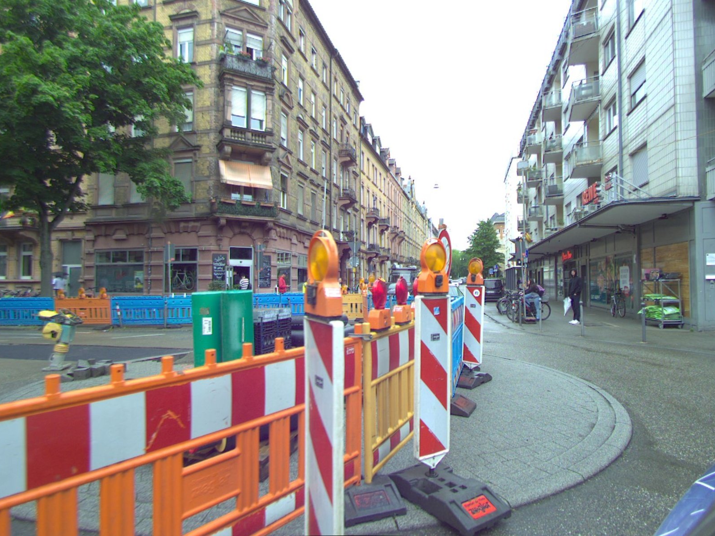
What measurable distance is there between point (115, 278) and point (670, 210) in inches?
968

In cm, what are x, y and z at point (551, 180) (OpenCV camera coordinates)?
(1379, -601, 3162)

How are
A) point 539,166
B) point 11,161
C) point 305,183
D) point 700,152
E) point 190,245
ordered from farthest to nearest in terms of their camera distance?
point 539,166, point 305,183, point 190,245, point 11,161, point 700,152

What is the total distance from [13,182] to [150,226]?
273 inches

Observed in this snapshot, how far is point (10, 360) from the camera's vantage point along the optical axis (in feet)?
28.1

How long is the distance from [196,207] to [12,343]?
11801 mm

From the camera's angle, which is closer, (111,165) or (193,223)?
(111,165)

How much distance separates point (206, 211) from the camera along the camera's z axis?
71.8 feet

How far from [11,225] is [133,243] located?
711 cm

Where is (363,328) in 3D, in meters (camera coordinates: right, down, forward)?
(0.18, 1.81, 13.78)

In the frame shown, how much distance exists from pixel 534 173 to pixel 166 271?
27872mm

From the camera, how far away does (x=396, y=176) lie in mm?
68165

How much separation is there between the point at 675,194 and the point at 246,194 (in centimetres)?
1853

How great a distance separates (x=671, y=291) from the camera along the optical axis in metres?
14.0

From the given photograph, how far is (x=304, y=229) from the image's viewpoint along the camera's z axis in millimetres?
28315

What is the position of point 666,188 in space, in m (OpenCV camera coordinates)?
(9.17, -2.26, 13.25)

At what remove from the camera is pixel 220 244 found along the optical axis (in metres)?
21.9

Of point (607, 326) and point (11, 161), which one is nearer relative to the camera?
point (607, 326)

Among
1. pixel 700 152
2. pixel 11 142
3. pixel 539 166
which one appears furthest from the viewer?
pixel 539 166

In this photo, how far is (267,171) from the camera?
22.8m

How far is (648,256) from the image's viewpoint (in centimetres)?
1574

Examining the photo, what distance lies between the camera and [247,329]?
555 cm

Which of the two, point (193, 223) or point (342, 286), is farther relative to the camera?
point (342, 286)
